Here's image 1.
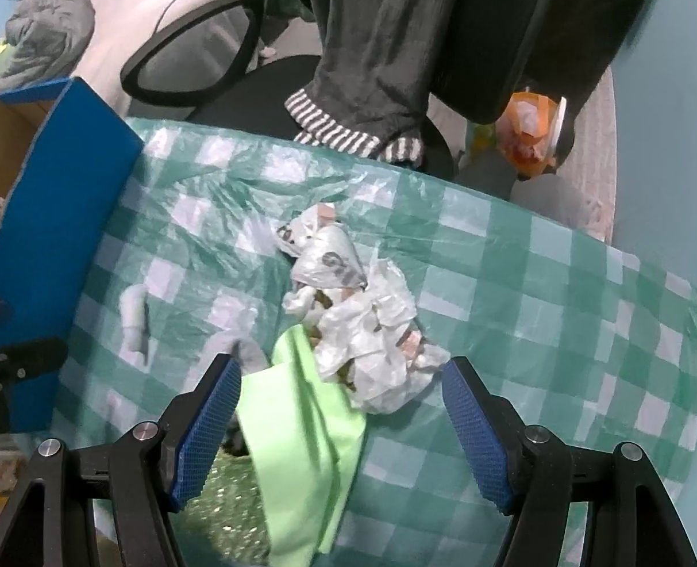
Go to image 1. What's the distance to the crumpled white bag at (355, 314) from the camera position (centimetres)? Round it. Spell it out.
nineteen centimetres
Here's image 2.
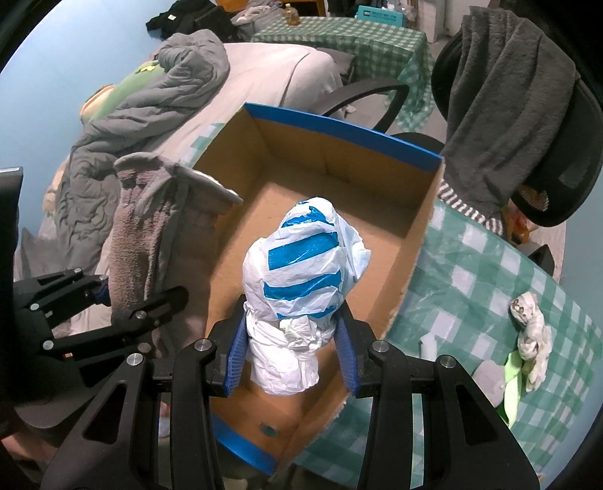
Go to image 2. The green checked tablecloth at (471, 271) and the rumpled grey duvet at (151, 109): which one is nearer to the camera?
the green checked tablecloth
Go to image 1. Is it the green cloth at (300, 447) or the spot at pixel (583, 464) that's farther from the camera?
the green cloth at (300, 447)
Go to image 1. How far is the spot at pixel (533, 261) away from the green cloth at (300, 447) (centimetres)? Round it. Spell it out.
twenty centimetres
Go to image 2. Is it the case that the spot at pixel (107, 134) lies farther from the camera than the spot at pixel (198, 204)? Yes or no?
yes
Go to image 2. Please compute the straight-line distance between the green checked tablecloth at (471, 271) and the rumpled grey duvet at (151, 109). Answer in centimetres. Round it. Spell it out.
one hundred thirteen centimetres
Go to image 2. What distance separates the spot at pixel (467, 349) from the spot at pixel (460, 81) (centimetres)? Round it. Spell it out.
fifty-two centimetres
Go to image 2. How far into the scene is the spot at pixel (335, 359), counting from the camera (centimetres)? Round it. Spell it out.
twenty-four centimetres
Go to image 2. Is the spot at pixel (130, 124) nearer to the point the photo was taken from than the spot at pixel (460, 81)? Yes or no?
no
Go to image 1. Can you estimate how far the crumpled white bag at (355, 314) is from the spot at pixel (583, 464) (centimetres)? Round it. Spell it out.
fourteen centimetres
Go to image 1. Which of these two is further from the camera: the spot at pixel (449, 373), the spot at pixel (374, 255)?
the spot at pixel (374, 255)
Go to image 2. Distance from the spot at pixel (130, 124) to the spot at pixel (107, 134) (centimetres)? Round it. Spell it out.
fourteen centimetres
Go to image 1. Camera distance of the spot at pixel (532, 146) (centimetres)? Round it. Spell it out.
sixty-five centimetres
